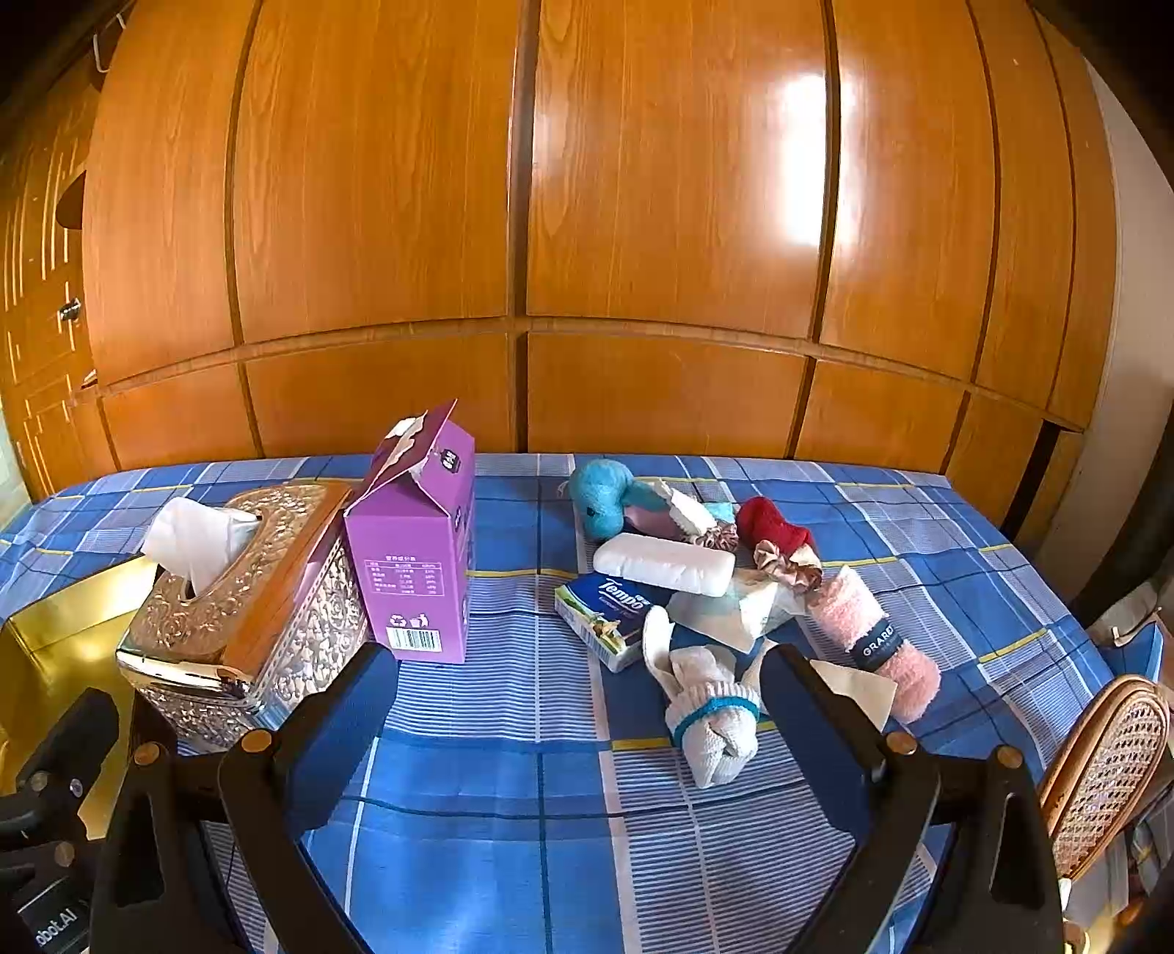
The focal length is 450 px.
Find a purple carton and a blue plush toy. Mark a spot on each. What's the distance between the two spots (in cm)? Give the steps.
Purple carton: pixel (409, 518), depth ≈ 22.2 cm
Blue plush toy: pixel (605, 488), depth ≈ 38.2 cm
Difference across the image ≈ 11.3 cm
Depth difference = 38.2 − 22.2 = 16.0 cm
Distance = √(difference across the image² + depth difference²) = √(11.3² + 16.0²) = 19.6 cm
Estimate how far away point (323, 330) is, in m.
0.460
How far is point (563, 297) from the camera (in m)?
0.475
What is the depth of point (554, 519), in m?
0.431
